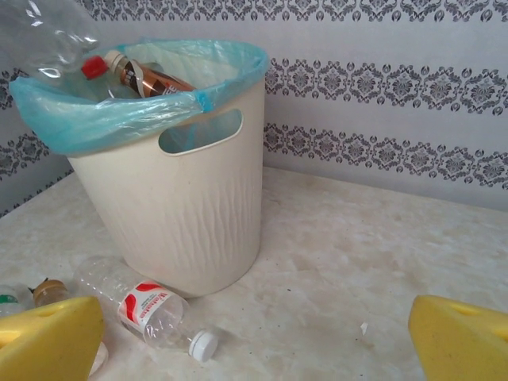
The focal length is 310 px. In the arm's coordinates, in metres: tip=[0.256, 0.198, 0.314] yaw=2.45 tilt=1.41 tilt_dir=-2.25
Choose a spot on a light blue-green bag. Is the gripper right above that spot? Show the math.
Light blue-green bag: at (75, 126)
Going straight down, the gripper lands: below the picture
Error right in the picture ≈ -0.156 m
Error up in the picture ≈ 0.197 m
Picture right, in the arm's axes = (cos(yaw), sin(yaw)) = (cos(2.45), sin(2.45)) = (-0.770, 0.638)
Picture up, in the arm's axes = (-sin(yaw), cos(yaw)) = (-0.638, -0.770)
Move = error right × picture right + error up × picture up = -0.156 × (-0.770, 0.638) + 0.197 × (-0.638, -0.770) = (-0.006, -0.251) m
Target = tip + move = (0.256, 0.198) + (-0.006, -0.251) = (0.250, -0.053) m
Length of the move = √((-0.006)² + (-0.251)²) = 0.251 m
Lined up (within 0.02 m)? 0.251 ≥ 0.02, so no
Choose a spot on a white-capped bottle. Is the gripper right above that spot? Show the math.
White-capped bottle: at (155, 313)
Going straight down, the gripper lands: below the picture
Error right in the picture ≈ -0.134 m
Error up in the picture ≈ 0.163 m
Picture right, in the arm's axes = (cos(yaw), sin(yaw)) = (cos(2.45), sin(2.45)) = (-0.770, 0.638)
Picture up, in the arm's axes = (-sin(yaw), cos(yaw)) = (-0.638, -0.770)
Move = error right × picture right + error up × picture up = -0.134 × (-0.770, 0.638) + 0.163 × (-0.638, -0.770) = (-0.001, -0.211) m
Target = tip + move = (0.256, 0.198) + (-0.001, -0.211) = (0.255, -0.013) m
Length of the move = √((-0.001)² + (-0.211)²) = 0.211 m
Lined up (within 0.02 m)? 0.211 ≥ 0.02, so no
